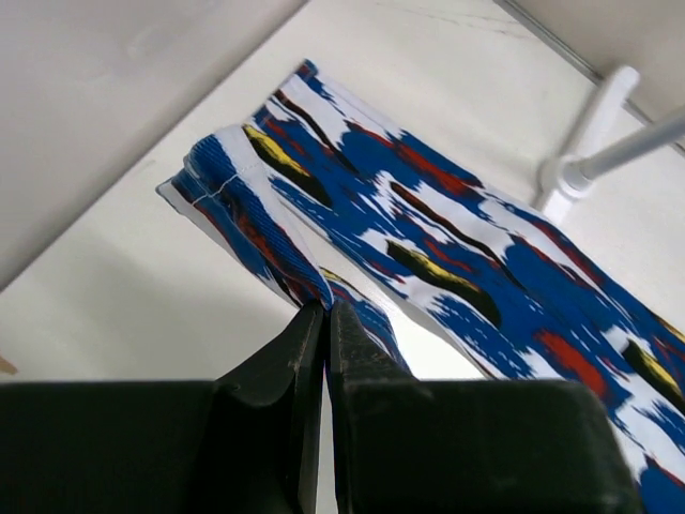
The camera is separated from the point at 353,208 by 45.1 centimeters.
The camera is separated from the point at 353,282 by 43.5 centimeters.
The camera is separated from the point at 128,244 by 40.3 centimeters.
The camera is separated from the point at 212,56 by 44.2 centimeters.
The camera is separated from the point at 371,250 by 44.4 centimeters.
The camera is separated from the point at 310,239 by 43.6 centimeters.
